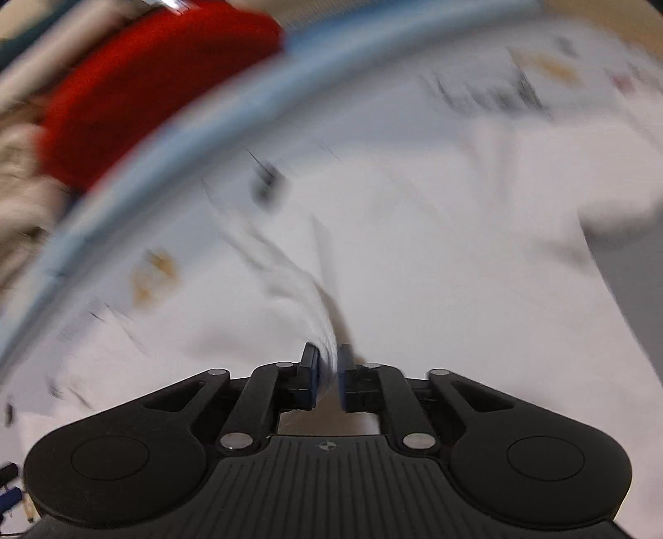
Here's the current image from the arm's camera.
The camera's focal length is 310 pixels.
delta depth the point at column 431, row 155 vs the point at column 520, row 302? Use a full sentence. From the viewpoint, the point at column 431, row 155 is farther than the point at column 520, row 302 by approximately 9.5 cm.
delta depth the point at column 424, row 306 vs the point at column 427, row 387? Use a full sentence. From the viewpoint, the point at column 424, row 306 is farther than the point at column 427, row 387 by approximately 10.9 cm.
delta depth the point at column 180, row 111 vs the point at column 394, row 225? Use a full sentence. From the viewpoint, the point at column 180, row 111 is farther than the point at column 394, row 225 by approximately 29.4 cm.
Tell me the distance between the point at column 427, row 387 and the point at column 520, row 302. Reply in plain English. Straight-line distance, the point at column 427, row 387 to the point at column 520, row 302: 12.9 cm.
